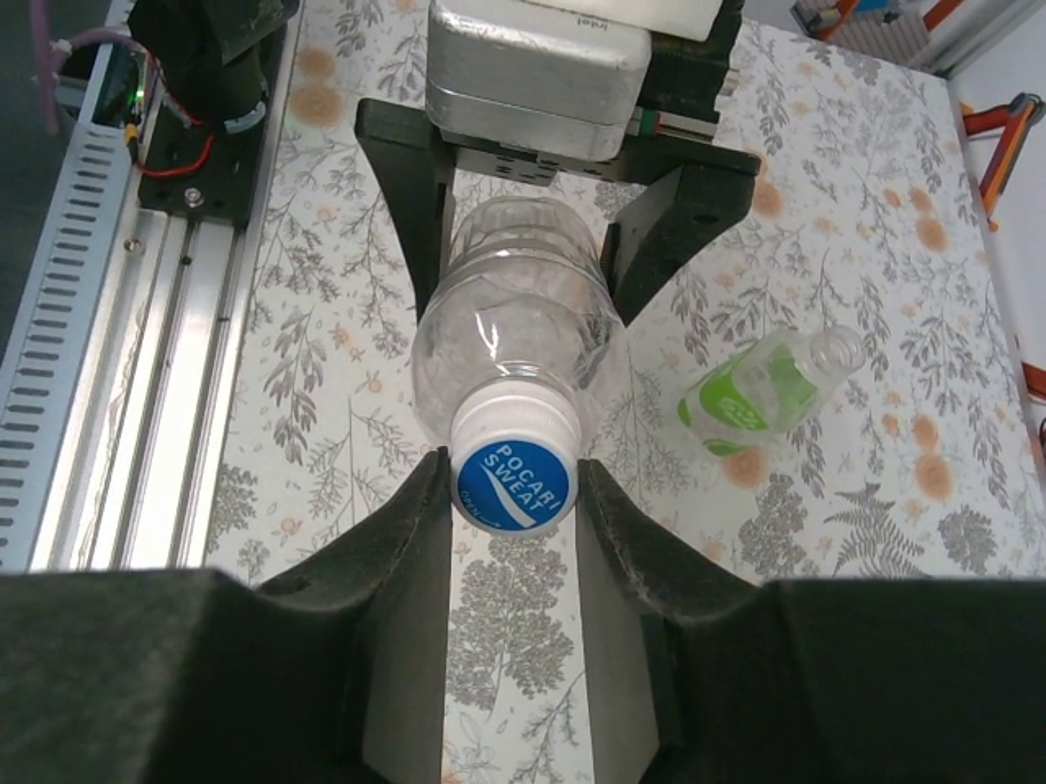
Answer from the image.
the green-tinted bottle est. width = 2.3 inches
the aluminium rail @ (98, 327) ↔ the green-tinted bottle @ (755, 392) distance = 16.5 inches
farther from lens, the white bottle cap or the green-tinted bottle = the green-tinted bottle
